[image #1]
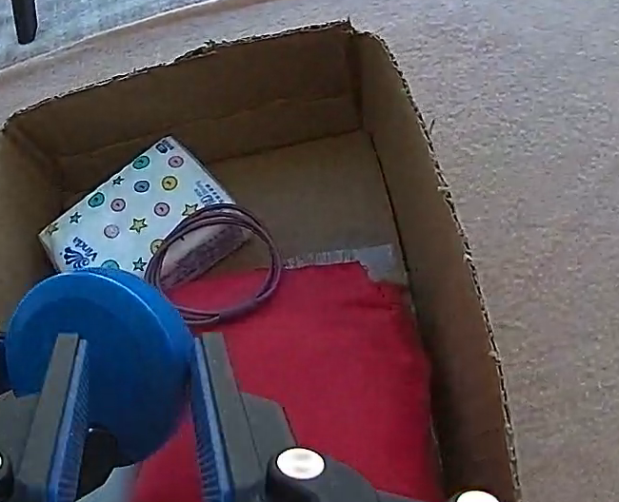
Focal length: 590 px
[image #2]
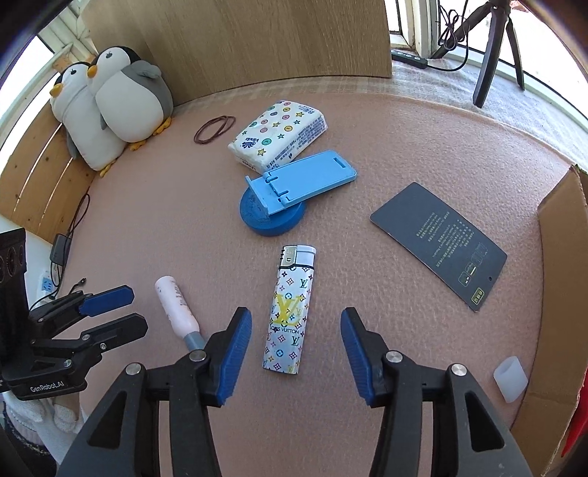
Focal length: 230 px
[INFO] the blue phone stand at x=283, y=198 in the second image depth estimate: 14.9 cm
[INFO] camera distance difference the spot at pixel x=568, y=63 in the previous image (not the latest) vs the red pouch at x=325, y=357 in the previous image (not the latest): 8.9 cm
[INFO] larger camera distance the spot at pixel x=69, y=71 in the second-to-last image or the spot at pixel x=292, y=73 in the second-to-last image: the spot at pixel x=69, y=71 in the second-to-last image
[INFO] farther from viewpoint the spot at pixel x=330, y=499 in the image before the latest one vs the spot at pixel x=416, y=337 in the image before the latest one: the spot at pixel x=416, y=337 in the image before the latest one
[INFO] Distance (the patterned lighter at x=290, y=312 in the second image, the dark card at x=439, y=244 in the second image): 10.7 cm
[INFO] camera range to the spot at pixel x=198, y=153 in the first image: 26.9 cm
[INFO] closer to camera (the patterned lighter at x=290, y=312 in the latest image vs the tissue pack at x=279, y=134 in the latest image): the patterned lighter
